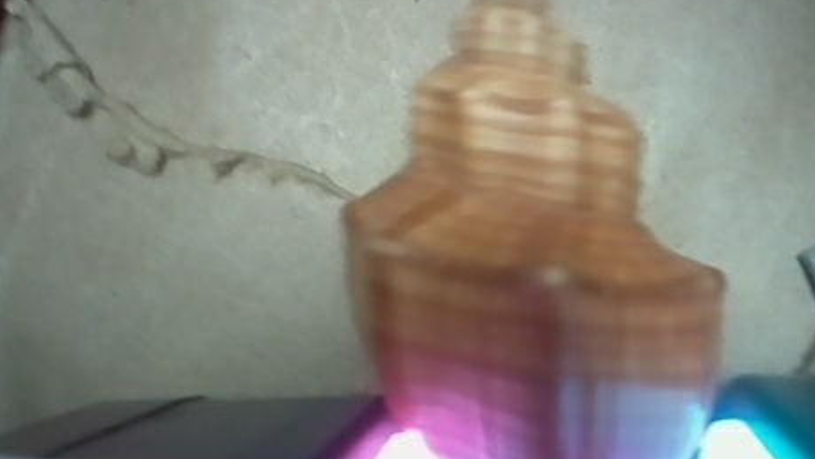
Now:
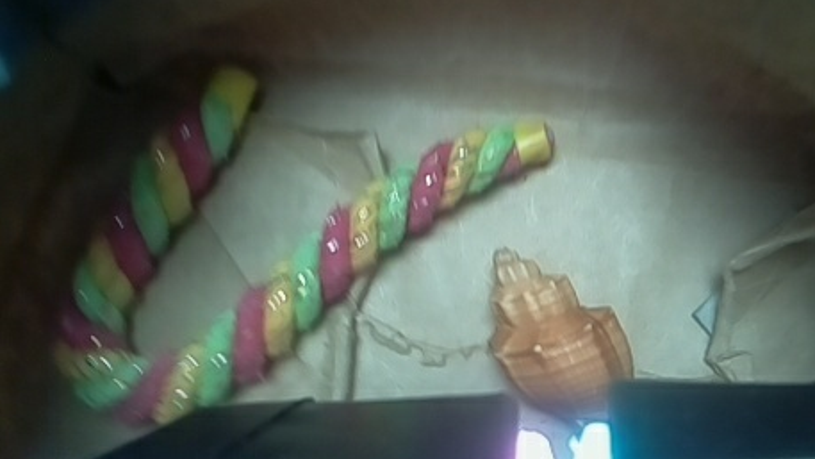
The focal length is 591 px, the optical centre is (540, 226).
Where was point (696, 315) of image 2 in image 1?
[809, 260]
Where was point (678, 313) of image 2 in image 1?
[767, 241]
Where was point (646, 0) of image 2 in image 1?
out of view
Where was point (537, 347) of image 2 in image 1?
moved
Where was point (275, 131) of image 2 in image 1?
out of view
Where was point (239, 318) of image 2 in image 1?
out of view
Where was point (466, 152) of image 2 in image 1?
out of view
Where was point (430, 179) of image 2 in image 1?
out of view
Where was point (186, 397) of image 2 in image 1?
out of view
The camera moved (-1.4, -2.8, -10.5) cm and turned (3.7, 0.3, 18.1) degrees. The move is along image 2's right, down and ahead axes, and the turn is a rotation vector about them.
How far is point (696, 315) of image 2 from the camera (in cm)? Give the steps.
In image 1: (809, 260)
Lens distortion: small
Corrected for the turn = (809, 260) rotated by (-3.7, -0.3, -18.1) degrees = (809, 213)
Parallax in x = 809 - 696 = 113 px
Pixels from centre = 809 - 540 = 269 px
Depth = (focal length * move right - pixels from centre * move ahead) / parallax = (591 * (-1.4) - 269 * (-10.5)) / 113 = (-827.4 - (-2824.5)) / 113 = 1997.1 / 113 = 17.7 cm
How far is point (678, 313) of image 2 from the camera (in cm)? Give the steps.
In image 1: (767, 241)
Lens distortion: small
Corrected for the turn = (767, 241) rotated by (-3.7, -0.3, -18.1) degrees = (763, 208)
Parallax in y = 208 - 313 = -105 px
Pixels from centre = 208 - 226 = -18 px
Depth = (focal length * move down - pixels from centre * move ahead) / parallax = (591 * (-2.8) - (-18) * (-10.5)) / (-105) = (-1654.8 - 189) / (-105) = -1843.8 / (-105) = 17.6 cm
